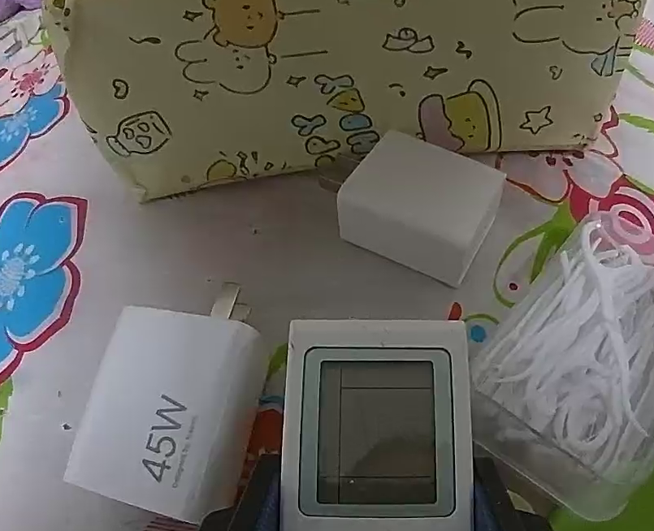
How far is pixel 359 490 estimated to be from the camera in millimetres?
98

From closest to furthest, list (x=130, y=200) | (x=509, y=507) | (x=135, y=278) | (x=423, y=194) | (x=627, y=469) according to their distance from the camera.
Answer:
(x=509, y=507) < (x=627, y=469) < (x=423, y=194) < (x=135, y=278) < (x=130, y=200)

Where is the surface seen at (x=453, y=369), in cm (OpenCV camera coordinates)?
(2.9, 2.4, 11.0)

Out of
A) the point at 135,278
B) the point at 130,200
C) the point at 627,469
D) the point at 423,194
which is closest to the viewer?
the point at 627,469

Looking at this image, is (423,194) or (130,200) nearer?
(423,194)

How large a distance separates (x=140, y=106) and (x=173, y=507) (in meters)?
0.123

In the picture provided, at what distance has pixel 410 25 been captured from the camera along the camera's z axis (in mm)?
139

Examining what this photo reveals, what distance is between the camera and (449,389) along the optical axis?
10.8 centimetres

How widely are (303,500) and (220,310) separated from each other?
8.2 cm

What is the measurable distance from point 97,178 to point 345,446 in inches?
6.90

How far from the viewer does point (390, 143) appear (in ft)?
0.561

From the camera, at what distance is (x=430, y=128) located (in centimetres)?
17.9

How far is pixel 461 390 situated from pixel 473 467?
0.058 ft

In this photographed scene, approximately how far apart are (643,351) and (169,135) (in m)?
0.169

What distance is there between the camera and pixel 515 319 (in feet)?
0.443

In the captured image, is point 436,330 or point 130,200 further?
point 130,200

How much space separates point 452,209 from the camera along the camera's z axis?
0.153 metres

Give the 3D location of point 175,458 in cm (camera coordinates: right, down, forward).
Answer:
(-3.9, 4.7, 11.4)

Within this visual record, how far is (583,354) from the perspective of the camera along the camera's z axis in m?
0.122

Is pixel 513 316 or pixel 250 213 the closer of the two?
pixel 513 316

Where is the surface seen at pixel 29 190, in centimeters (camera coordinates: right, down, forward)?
(-14.8, -4.2, 21.6)

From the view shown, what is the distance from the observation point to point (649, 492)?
0.373 ft
